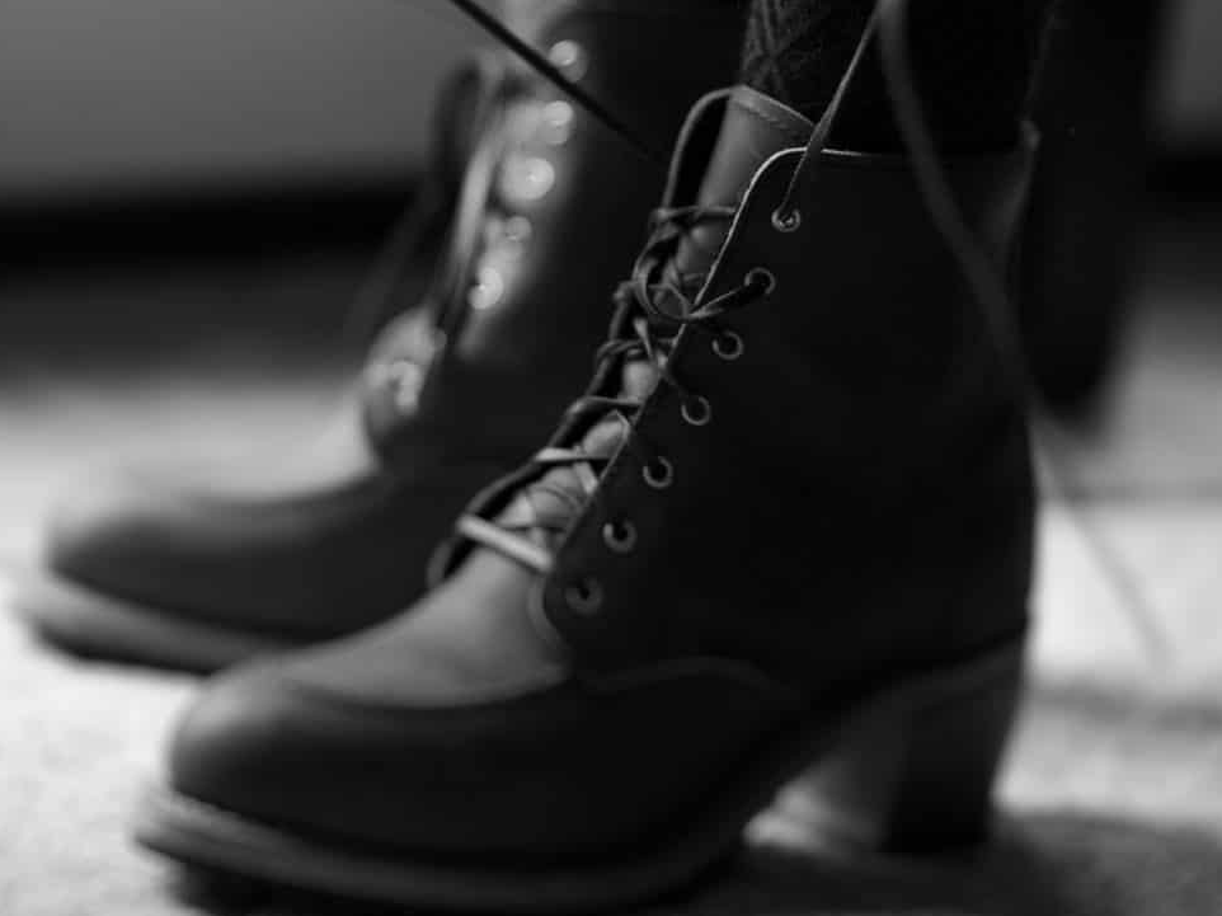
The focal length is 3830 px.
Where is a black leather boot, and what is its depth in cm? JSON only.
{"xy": [681, 577], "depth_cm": 109.4}
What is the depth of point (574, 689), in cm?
109.2
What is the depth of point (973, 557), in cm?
113.0
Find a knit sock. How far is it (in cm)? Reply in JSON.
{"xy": [840, 8], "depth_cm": 103.6}
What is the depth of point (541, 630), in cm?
109.8
